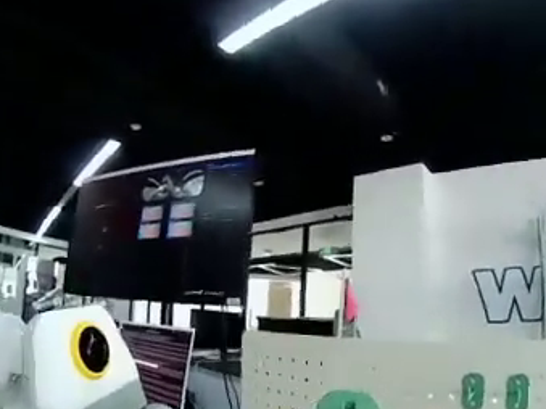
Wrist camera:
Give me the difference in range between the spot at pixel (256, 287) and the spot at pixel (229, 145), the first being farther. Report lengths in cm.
138cm.
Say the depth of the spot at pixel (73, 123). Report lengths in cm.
287cm.
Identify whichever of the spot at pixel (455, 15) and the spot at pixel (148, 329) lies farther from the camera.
The spot at pixel (455, 15).
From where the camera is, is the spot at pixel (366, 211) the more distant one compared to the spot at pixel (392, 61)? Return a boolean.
True
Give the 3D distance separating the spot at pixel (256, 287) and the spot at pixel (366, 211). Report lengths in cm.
229cm.
